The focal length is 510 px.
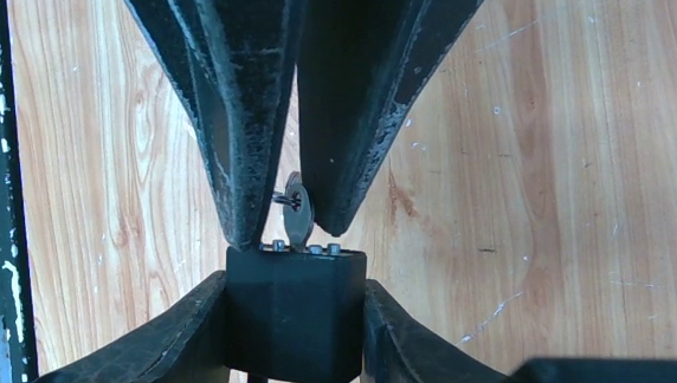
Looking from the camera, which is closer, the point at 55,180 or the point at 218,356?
the point at 218,356

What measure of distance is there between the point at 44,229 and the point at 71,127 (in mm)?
58

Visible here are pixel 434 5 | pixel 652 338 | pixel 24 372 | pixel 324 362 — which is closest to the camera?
pixel 434 5

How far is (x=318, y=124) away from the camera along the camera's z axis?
10.8cm

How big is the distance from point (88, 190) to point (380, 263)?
159 millimetres

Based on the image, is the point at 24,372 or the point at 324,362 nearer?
the point at 324,362

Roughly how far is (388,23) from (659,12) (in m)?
0.210

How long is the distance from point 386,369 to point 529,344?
17.0 centimetres

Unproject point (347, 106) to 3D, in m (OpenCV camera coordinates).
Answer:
(0.002, -0.016, 0.096)

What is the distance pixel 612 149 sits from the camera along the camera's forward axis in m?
0.233

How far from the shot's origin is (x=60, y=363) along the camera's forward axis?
0.262 metres

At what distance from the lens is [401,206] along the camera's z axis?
0.800ft

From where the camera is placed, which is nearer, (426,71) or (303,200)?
(426,71)

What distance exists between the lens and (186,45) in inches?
4.00

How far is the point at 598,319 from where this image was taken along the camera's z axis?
0.230 metres

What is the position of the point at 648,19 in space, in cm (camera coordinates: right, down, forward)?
(13.6, -7.6, 23.4)

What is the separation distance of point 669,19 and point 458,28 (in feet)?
0.661

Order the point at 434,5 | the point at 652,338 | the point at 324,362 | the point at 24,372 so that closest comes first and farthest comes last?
the point at 434,5 < the point at 324,362 < the point at 652,338 < the point at 24,372

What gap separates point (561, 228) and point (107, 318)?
0.231 meters

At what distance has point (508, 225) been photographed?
237 millimetres

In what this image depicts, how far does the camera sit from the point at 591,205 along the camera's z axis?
23.3 centimetres

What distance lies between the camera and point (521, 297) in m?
0.235

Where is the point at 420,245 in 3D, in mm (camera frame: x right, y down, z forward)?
(39, 26, 242)
